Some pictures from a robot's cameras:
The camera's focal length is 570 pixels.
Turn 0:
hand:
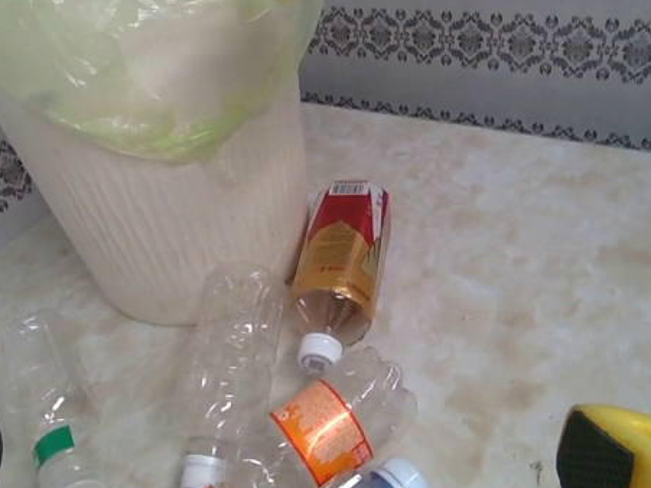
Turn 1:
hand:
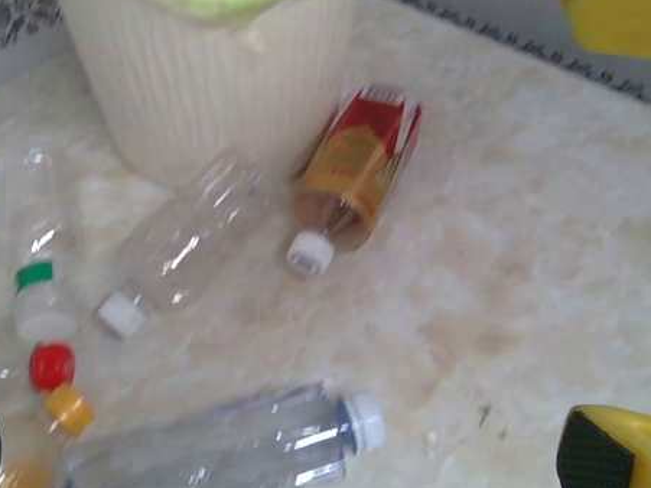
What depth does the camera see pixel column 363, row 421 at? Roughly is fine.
Looks like 0.32 m.
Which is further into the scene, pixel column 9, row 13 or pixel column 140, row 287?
That would be pixel column 9, row 13.
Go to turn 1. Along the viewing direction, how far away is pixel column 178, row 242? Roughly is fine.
Its depth is about 0.40 m.
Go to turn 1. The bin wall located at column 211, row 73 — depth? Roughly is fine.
About 0.38 m.
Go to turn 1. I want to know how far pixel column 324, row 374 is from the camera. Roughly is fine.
It's about 0.39 m away.
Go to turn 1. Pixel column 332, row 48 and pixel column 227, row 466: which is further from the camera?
Pixel column 332, row 48.
